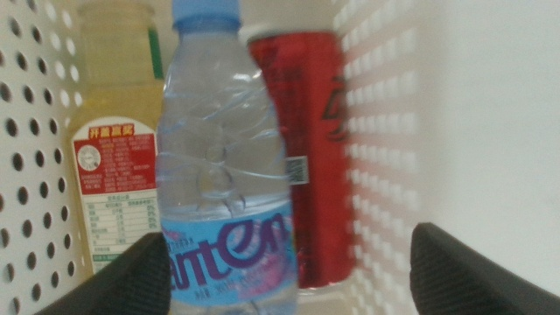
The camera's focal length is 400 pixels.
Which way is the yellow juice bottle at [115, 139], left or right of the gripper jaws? Left, as far as I can tell.
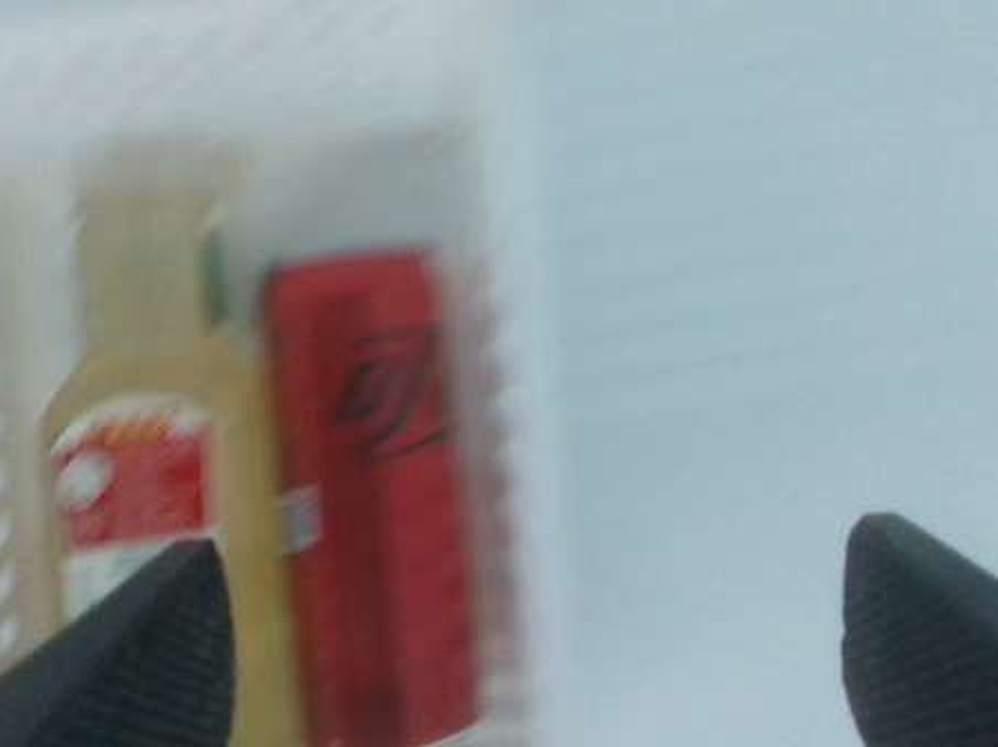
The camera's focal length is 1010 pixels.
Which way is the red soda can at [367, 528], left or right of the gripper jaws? Left, as far as I can tell.
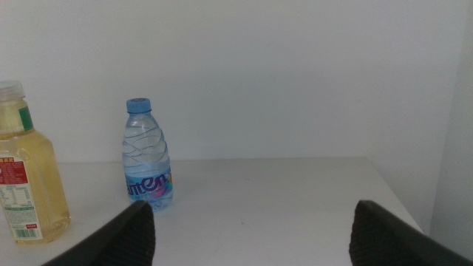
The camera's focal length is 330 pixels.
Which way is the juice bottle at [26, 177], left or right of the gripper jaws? Left, as far as I can tell.
